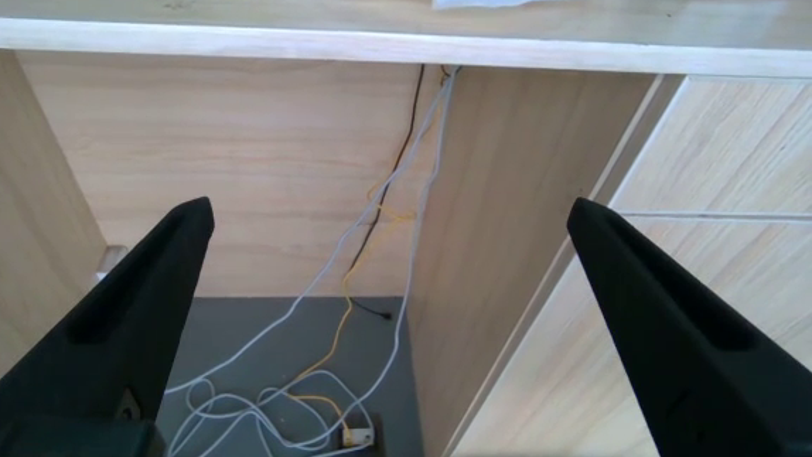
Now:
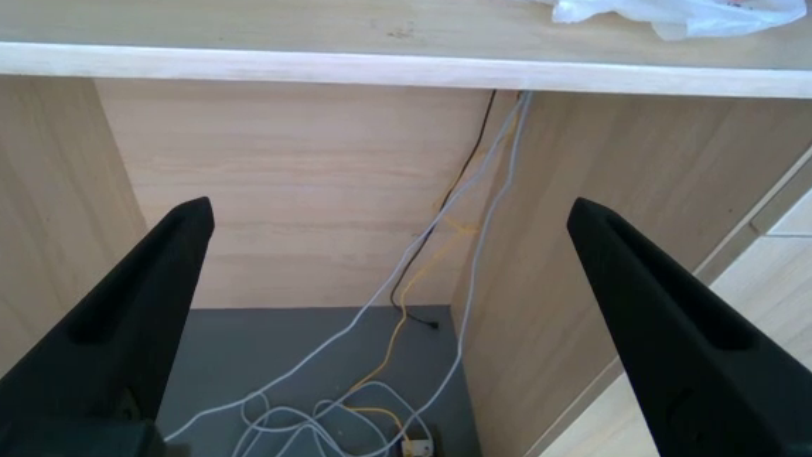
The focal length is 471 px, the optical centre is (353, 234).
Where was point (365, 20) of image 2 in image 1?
out of view
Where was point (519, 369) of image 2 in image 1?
[447, 358]
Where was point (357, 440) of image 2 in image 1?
[298, 428]
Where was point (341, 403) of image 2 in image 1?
[285, 391]
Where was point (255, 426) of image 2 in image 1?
[198, 412]
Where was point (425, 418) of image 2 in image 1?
[367, 406]
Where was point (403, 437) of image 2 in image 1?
[343, 425]
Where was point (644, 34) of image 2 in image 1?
[432, 5]
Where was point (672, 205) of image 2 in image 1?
[544, 187]
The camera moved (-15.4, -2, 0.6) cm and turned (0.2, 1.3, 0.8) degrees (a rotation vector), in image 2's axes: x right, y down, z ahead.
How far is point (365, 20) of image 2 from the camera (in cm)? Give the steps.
Same point in image 1: out of view, so can't triangulate
Depth by eye ~ 29.9 cm
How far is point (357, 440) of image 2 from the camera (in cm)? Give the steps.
Same point in image 1: (298, 428)
Lens distortion: small
Corrected for the turn = (298, 428) rotated by (-0.2, -1.3, -0.8) degrees = (290, 431)
Shift in x = 290 - 357 = -67 px
Pixels from centre = 290 - 353 = -63 px
Depth = (focal length * move right - pixels from centre * move ahead) / shift = (471 * (-15.4) - (-63) * 0.6) / (-67) = (-7253.4 - (-37.8)) / (-67) = -7215.6 / (-67) = 107.7 cm
